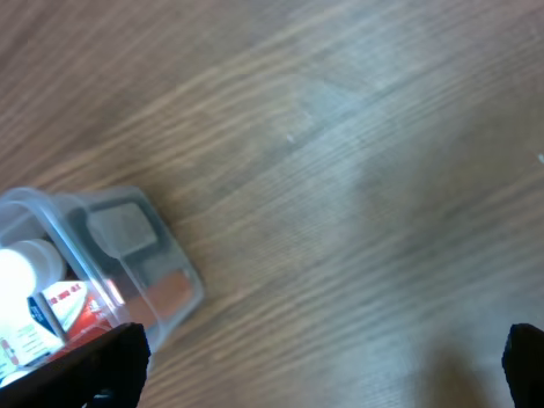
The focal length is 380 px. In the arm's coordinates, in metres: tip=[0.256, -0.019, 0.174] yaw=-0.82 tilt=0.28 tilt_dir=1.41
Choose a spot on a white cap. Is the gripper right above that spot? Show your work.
White cap: at (24, 267)
Spot straight below the gripper: (365, 202)
Gap right in the picture: about -0.174 m
Gap up in the picture: about -0.019 m
Picture right, in the arm's axes = (cos(yaw), sin(yaw)) = (cos(-0.82), sin(-0.82)) = (0.682, -0.731)
Picture up, in the arm's axes = (-sin(yaw), cos(yaw)) = (0.731, 0.682)
Move = gap right * picture right + gap up * picture up = -0.174 * (0.682, -0.731) + (-0.019) * (0.731, 0.682) = (-0.133, 0.114) m
Goal = tip + move = (0.256, -0.019) + (-0.133, 0.114) = (0.123, 0.095) m
Distance to move = sqrt((-0.133)^2 + 0.114^2) = 0.175 m
Lined up (within 0.02 m)? 0.175 >= 0.02, so no
